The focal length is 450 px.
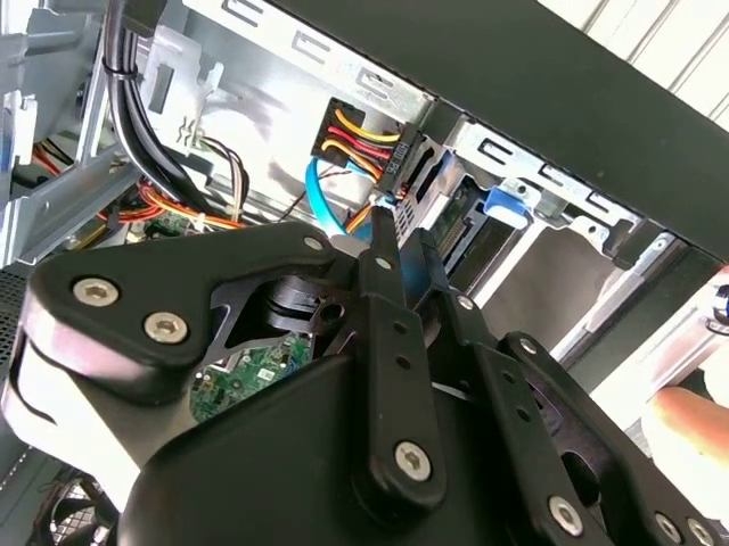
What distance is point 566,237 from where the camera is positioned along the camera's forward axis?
258 mm

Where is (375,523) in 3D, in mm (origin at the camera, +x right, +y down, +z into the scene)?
(2, 35, 61)

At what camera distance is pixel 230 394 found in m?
0.419

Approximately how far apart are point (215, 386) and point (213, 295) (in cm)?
36.0

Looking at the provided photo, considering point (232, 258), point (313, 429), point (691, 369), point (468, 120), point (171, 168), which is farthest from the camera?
point (691, 369)

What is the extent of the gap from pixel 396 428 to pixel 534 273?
231 millimetres

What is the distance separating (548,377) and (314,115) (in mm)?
252

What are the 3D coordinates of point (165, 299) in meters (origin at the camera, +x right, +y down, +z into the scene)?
(-0.033, 0.005, 0.075)

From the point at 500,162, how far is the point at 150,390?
0.130 metres

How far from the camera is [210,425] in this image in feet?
0.210

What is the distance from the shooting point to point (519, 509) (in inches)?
2.64

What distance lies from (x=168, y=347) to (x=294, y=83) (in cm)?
26.8

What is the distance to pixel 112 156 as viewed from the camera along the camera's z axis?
24.5 centimetres

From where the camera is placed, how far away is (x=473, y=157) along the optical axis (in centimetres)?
15.5

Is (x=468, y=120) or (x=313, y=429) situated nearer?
(x=313, y=429)

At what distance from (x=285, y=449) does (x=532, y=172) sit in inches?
5.16

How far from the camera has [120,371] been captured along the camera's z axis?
0.065 metres

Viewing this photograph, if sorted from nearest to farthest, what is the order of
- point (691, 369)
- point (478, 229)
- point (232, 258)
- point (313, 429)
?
1. point (313, 429)
2. point (232, 258)
3. point (478, 229)
4. point (691, 369)

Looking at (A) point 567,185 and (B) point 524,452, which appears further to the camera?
(A) point 567,185

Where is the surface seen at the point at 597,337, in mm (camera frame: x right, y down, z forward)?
(100, 29, 191)

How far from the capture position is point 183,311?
0.245ft

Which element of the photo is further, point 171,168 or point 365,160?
point 171,168

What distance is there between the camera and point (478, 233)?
0.612 ft
